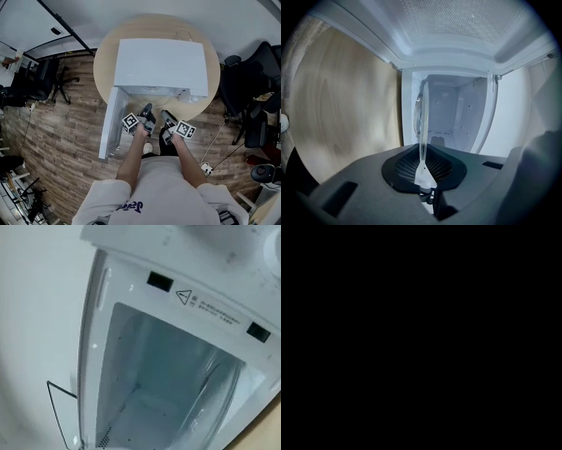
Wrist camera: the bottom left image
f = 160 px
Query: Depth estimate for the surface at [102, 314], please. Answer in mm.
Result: The camera is 177 millimetres from the surface at [102, 314].
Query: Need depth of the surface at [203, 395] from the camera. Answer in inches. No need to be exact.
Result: It's 13 inches away.
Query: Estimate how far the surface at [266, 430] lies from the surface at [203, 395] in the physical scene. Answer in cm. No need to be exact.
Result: Close to 20 centimetres.
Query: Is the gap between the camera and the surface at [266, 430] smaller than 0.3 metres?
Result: Yes.
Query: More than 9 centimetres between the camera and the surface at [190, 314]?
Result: Yes.
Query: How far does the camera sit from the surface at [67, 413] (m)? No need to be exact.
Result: Approximately 1.29 metres.
